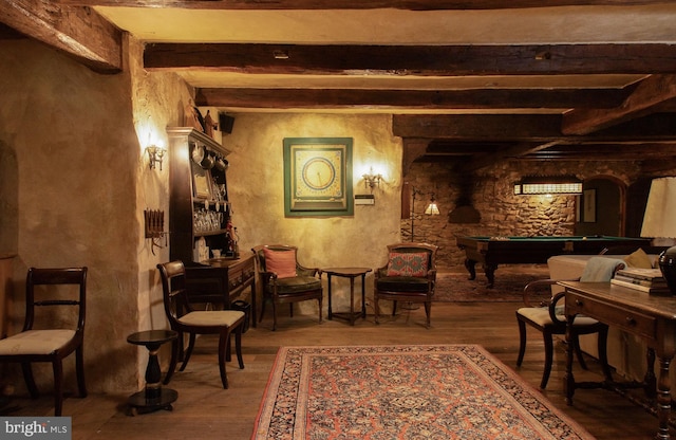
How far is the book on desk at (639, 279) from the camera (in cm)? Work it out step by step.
Opposite edges: (610, 281), (667, 284)
Actual size ≈ 36.6 cm
Size in the image = √((667 - 610)² + (284 - 281)²) = 57 px
Focal length ≈ 430 px
Depth = focal length · actual size / size in the image = 430 · 36.6 / 57 = 276.1 cm
